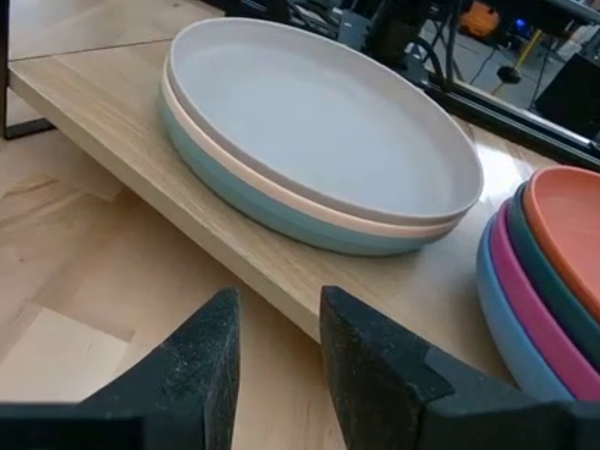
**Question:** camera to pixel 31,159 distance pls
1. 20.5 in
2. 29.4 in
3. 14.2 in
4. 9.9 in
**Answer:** 4.

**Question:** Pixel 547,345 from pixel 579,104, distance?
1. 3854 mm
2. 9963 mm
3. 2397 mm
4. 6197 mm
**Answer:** 1.

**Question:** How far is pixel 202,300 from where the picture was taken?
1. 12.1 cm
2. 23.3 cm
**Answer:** 2.

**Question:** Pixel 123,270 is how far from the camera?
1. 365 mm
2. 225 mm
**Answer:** 2.

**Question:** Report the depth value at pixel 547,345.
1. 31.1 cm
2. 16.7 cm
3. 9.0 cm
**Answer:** 2.

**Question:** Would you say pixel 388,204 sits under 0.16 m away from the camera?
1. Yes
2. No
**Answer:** 2.

